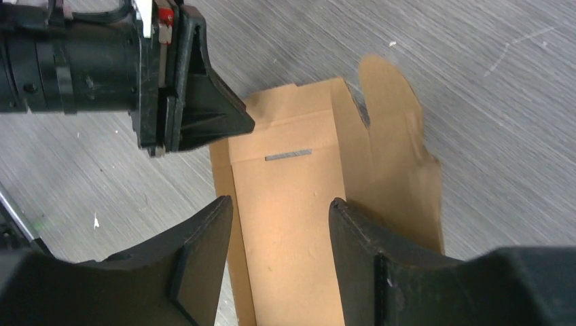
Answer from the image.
Input: Vertical direction only, in the image: which way is the small white scratch @ (x=547, y=30) from the cardboard box @ (x=316, y=155), up or down?
Output: up
Input: Keeping the cardboard box @ (x=316, y=155) where it is, which way must the small white scratch @ (x=547, y=30) be moved to reach it, right or left?
Output: left
Input: Does pushing the gripper 0.2 m ahead make its fingertips undershoot the cardboard box @ (x=316, y=155)?
Output: no
